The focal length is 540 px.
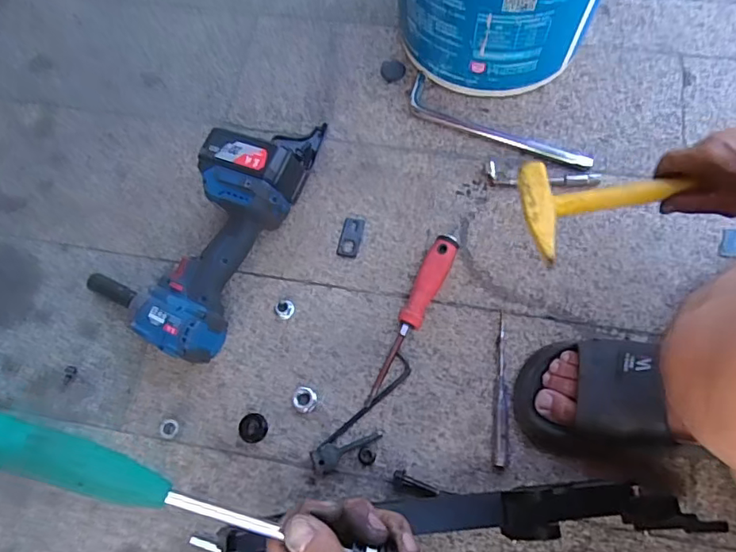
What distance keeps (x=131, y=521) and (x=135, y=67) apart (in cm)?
58.8

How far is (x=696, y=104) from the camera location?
681mm

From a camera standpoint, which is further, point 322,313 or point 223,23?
point 223,23

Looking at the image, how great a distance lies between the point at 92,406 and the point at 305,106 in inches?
17.67

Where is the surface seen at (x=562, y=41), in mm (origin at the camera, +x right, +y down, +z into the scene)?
(234, -281, 645)

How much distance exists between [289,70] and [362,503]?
0.600 metres

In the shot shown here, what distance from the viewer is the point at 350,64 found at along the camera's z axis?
736 millimetres

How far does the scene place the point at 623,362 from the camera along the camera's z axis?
0.524 m

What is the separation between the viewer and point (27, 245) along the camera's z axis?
2.209ft

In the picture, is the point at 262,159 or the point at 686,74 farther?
the point at 686,74

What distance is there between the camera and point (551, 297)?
61.2 centimetres

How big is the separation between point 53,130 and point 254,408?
478 mm

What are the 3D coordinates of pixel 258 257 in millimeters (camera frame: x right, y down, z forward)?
(-132, -23, 652)

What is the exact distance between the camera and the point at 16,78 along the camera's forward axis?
759mm

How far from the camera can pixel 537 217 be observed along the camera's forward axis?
53.4 cm

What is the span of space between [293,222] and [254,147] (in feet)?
0.378

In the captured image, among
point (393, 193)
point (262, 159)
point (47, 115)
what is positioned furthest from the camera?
point (47, 115)

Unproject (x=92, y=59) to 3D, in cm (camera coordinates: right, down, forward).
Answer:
(-39.3, -30.8, 77.0)

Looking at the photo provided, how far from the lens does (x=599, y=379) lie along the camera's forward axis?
0.531 metres

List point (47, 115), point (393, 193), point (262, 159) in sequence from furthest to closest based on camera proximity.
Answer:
point (47, 115)
point (393, 193)
point (262, 159)

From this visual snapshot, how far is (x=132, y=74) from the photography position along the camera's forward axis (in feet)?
2.479

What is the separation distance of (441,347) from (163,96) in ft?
1.663

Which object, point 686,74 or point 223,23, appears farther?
point 223,23
